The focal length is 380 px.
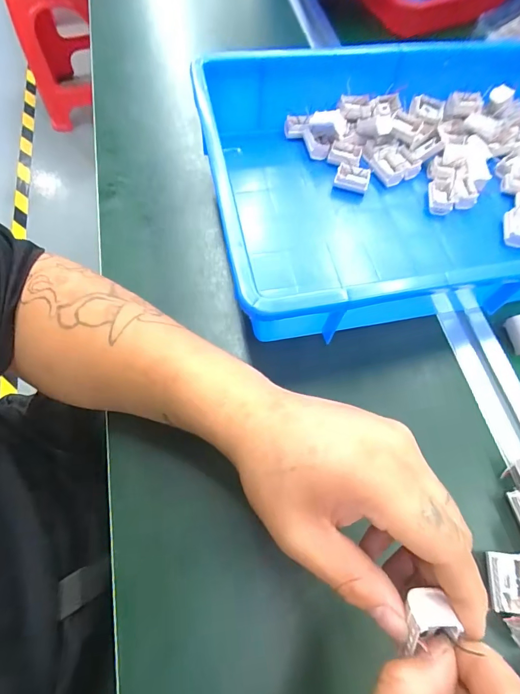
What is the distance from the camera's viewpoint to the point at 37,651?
0.275 meters

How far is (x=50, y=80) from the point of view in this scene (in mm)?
1460

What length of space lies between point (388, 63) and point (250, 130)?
0.158 m

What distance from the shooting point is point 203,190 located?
1.365ft

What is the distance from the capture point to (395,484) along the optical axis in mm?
156

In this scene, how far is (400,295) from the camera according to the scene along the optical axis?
0.257 metres

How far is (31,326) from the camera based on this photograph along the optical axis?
25.6cm

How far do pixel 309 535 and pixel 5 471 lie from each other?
0.233 m

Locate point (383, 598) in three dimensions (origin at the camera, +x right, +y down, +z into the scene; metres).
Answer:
(0.055, 0.112, 0.167)

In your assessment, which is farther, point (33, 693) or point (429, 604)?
point (33, 693)

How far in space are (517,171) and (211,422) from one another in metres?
0.421

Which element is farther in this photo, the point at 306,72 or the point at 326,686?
the point at 306,72

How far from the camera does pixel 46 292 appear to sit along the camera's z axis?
26.0 cm

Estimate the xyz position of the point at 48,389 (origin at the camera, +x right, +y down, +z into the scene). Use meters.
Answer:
(-0.152, 0.030, 0.269)

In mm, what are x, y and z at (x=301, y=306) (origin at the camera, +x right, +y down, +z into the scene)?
(27, -26, 244)

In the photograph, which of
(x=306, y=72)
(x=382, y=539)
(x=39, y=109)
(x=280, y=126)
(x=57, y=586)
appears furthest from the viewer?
(x=39, y=109)

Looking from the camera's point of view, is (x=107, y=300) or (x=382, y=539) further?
(x=107, y=300)

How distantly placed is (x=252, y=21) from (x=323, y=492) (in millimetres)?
900

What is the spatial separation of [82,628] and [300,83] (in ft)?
1.726

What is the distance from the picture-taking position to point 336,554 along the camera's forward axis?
0.559 feet

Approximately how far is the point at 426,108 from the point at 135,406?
1.429 feet

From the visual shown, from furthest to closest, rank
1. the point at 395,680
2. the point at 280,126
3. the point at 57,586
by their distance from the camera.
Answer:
1. the point at 280,126
2. the point at 57,586
3. the point at 395,680

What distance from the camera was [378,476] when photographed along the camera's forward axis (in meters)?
0.157
